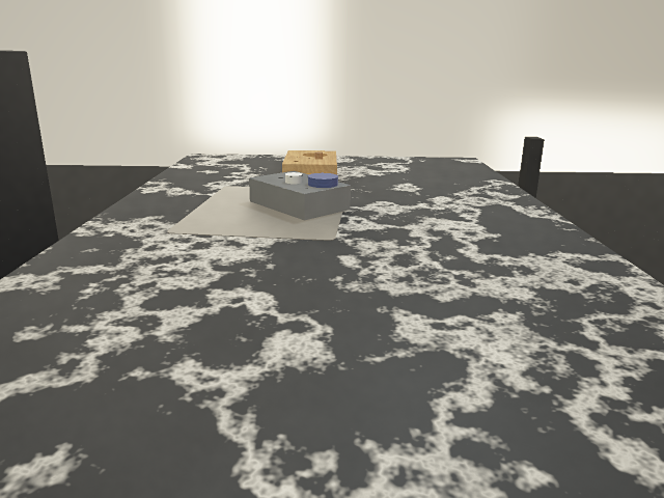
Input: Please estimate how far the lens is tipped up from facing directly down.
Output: About 70 deg
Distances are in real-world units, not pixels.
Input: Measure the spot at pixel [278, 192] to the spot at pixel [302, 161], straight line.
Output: About 25.8 centimeters
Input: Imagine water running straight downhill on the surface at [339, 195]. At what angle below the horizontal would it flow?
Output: About 90 deg
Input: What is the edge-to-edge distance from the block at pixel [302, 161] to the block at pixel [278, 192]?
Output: About 11.7 centimeters
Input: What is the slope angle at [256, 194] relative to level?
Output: About 90 deg
